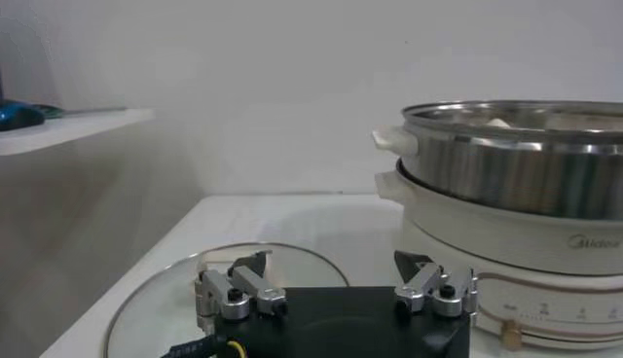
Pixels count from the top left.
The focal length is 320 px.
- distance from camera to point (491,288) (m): 0.310
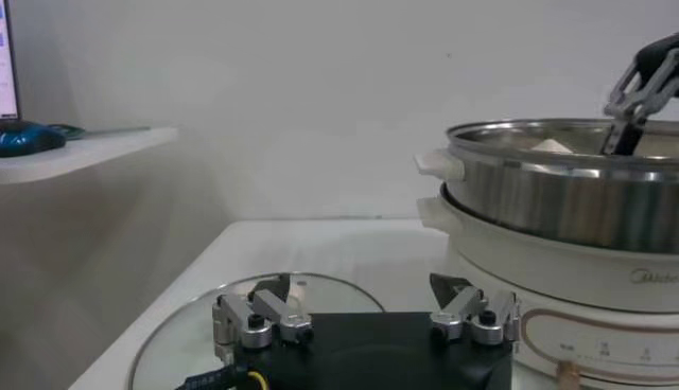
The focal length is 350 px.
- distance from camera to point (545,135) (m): 0.483
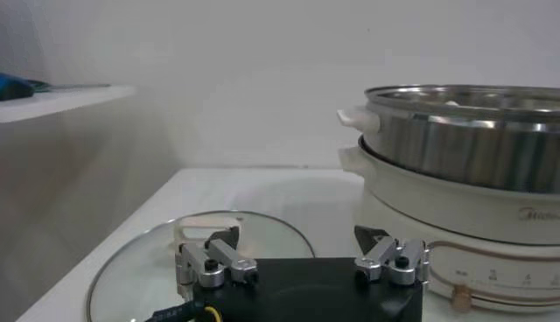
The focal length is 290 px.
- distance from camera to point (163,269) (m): 0.387
